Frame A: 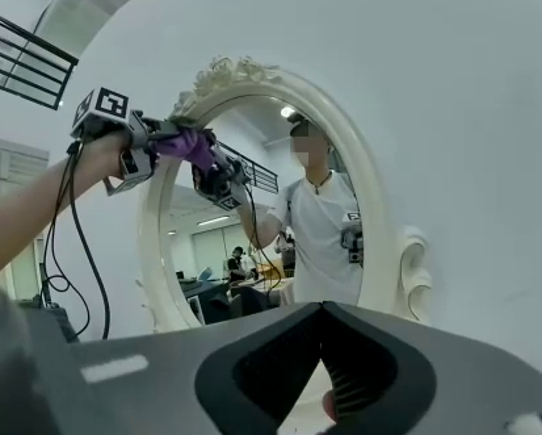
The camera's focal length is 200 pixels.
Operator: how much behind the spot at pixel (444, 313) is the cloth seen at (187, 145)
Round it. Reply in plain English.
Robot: The additional distance from the camera to the cloth seen at (187, 145), beyond the spot at pixel (444, 313), is 21 cm.
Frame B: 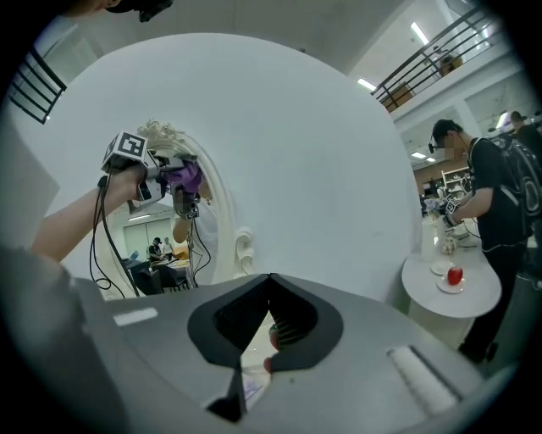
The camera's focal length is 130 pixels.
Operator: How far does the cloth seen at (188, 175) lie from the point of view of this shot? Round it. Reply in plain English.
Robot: The depth at the cloth seen at (188, 175) is 32 cm.
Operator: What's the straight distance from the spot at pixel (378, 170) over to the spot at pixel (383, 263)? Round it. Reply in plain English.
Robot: The direct distance between the spot at pixel (378, 170) and the spot at pixel (383, 263) works out to 50 cm.
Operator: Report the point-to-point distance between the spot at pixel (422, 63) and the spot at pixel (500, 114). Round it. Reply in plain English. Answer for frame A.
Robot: The straight-line distance between the spot at pixel (422, 63) and the spot at pixel (500, 114) is 17 cm.
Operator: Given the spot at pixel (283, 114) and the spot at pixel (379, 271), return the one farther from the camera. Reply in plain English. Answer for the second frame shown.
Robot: Comparing how far the spot at pixel (283, 114) and the spot at pixel (379, 271) are from the camera, the farther is the spot at pixel (379, 271).
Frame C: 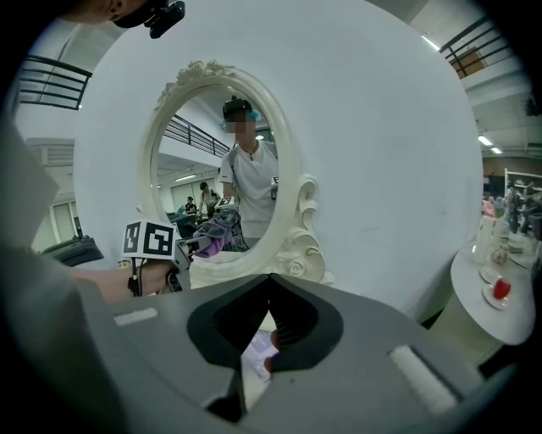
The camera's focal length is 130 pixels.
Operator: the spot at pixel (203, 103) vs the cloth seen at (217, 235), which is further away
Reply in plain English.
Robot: Of the spot at pixel (203, 103) and the cloth seen at (217, 235), the one with the larger depth is the spot at pixel (203, 103).
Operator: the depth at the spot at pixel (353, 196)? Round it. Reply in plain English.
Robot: Seen from the camera, the spot at pixel (353, 196) lies at a depth of 30 cm.
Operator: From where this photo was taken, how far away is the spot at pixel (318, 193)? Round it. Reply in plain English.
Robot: The distance between the camera and the spot at pixel (318, 193) comes out to 31 cm.
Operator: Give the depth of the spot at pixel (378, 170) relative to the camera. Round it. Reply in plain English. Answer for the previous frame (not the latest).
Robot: The depth of the spot at pixel (378, 170) is 56 cm.
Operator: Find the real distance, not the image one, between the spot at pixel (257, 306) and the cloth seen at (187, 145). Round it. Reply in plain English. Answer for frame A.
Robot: The Euclidean distance from the spot at pixel (257, 306) to the cloth seen at (187, 145) measures 214 cm.
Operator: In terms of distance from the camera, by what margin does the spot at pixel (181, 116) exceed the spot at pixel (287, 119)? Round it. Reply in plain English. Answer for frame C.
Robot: The depth offset of the spot at pixel (181, 116) relative to the spot at pixel (287, 119) is 250 cm.
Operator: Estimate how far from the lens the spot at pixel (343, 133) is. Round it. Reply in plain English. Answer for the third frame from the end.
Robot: The camera sees the spot at pixel (343, 133) at a depth of 27 cm.
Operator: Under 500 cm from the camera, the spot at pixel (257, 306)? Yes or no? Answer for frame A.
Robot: Yes.
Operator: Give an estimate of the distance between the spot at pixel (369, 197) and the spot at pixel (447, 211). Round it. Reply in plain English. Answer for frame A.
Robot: The distance separating the spot at pixel (369, 197) and the spot at pixel (447, 211) is roughly 12 cm.
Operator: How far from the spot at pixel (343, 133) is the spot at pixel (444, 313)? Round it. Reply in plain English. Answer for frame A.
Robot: The spot at pixel (444, 313) and the spot at pixel (343, 133) are 32 cm apart.
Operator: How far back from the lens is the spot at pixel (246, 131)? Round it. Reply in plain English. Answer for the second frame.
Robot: The spot at pixel (246, 131) is at a depth of 39 cm.
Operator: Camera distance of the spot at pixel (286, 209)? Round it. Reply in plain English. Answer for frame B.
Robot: Relative to the camera, the spot at pixel (286, 209) sits at a depth of 41 cm.
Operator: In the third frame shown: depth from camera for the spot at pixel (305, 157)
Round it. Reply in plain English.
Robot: The distance between the camera and the spot at pixel (305, 157) comes out to 29 cm.
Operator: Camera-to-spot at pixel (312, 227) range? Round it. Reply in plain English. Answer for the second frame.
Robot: The range from the camera to the spot at pixel (312, 227) is 43 cm.
